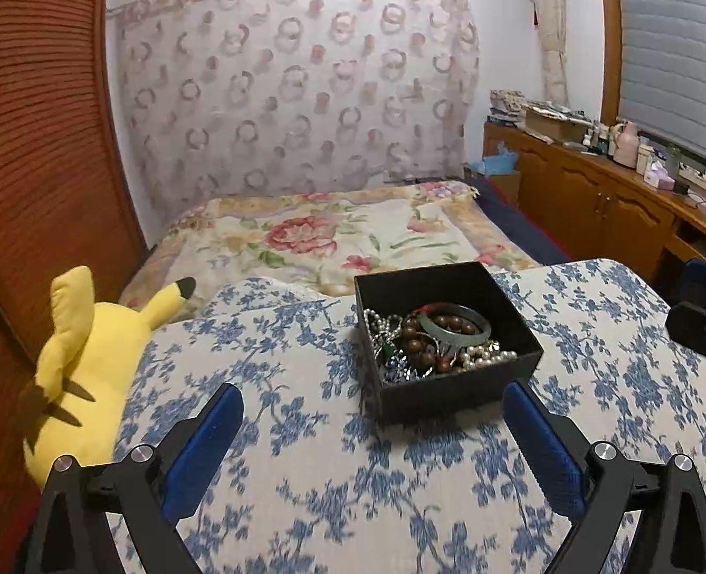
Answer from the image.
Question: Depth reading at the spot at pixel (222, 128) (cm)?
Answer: 171.9

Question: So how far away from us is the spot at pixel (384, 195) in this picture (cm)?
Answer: 136.1

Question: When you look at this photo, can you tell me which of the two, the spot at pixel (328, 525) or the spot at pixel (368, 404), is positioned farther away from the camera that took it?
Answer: spot at pixel (368, 404)

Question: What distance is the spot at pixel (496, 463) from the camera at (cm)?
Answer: 19.7

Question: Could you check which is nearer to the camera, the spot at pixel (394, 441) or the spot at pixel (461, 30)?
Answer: spot at pixel (394, 441)

